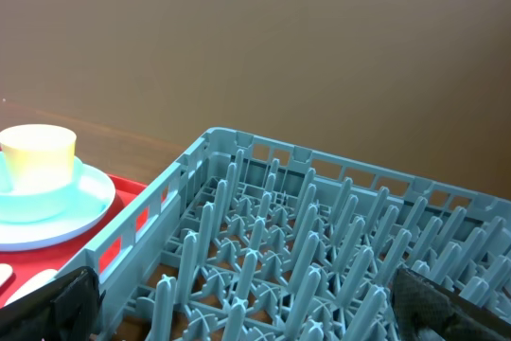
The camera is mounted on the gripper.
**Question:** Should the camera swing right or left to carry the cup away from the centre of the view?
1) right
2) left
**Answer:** 1

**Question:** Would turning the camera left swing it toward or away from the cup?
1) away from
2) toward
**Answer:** 2

